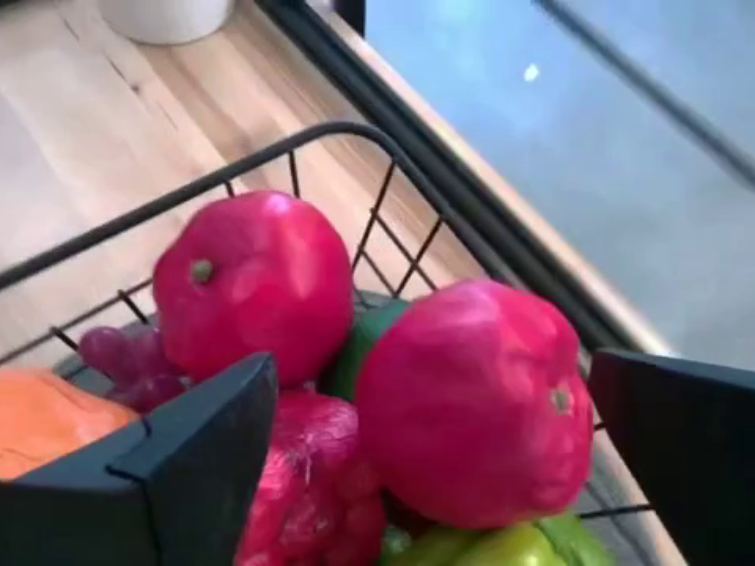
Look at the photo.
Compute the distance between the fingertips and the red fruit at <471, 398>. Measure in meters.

About 0.021 meters

